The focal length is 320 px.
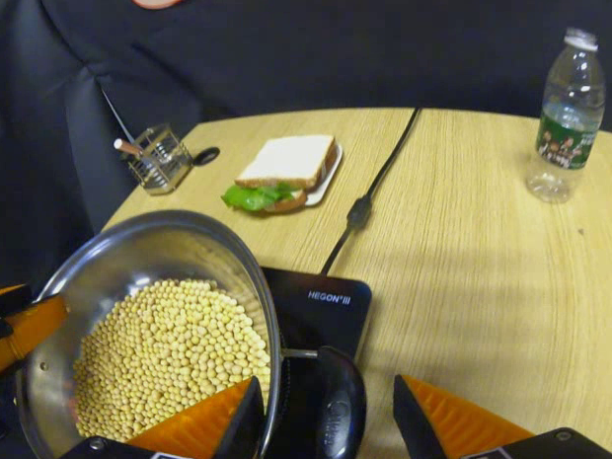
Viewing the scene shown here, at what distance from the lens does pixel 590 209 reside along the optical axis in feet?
0.85

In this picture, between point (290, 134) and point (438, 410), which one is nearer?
point (438, 410)

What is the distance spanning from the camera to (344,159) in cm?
44.0

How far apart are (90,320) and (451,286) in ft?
1.15

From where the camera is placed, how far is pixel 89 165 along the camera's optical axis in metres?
0.68

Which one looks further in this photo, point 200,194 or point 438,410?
point 200,194

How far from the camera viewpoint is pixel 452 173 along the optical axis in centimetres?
36.5

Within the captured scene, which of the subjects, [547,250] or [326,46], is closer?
[547,250]

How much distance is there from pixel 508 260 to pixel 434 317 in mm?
101

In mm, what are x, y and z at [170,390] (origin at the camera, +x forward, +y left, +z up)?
(183, 98, -126)

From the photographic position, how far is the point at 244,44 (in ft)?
1.66

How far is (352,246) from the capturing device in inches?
12.80

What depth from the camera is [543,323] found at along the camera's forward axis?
20.6 centimetres

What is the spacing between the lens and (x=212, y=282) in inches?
9.67

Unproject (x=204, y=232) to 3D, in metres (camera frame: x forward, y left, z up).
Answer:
(0.215, 0.071, -0.002)

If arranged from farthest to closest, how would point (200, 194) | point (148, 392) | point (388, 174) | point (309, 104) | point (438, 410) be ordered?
point (309, 104) → point (200, 194) → point (388, 174) → point (148, 392) → point (438, 410)

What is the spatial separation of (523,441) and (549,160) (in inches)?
12.20

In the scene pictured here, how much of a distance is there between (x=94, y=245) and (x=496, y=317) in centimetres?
37.1

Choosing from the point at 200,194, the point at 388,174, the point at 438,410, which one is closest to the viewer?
the point at 438,410

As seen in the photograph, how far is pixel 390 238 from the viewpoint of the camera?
320mm

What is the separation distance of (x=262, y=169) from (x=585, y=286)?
39.5 centimetres

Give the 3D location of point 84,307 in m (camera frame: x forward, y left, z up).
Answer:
(0.250, 0.221, -0.082)

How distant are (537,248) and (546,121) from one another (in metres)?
0.14
